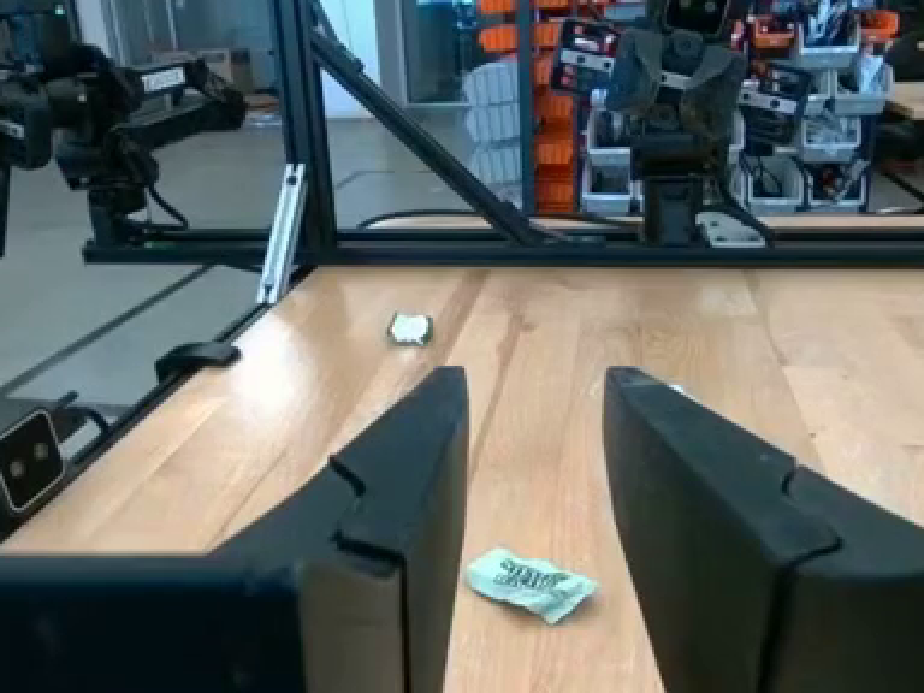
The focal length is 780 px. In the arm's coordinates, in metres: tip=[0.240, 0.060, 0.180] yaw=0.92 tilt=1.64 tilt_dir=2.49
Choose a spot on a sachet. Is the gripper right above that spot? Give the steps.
Sachet: pixel (528, 583)
Going straight down, the gripper lands: below the picture
Error right in the picture: about 0.008 m
Error up in the picture: about 0.188 m
Picture right, in the arm's axes = (cos(yaw), sin(yaw)) = (cos(0.92), sin(0.92)) = (0.606, 0.796)
Picture up, in the arm's axes = (-sin(yaw), cos(yaw)) = (-0.796, 0.606)
Move = error right * picture right + error up * picture up = 0.008 * (0.606, 0.796) + 0.188 * (-0.796, 0.606) = (-0.145, 0.120) m
Goal = tip + move = (0.240, 0.060) + (-0.145, 0.120) = (0.095, 0.180) m
Length of the move = sqrt((-0.145)^2 + 0.120^2) = 0.188 m
Lined up (within 0.02 m)? 0.188 >= 0.02, so no
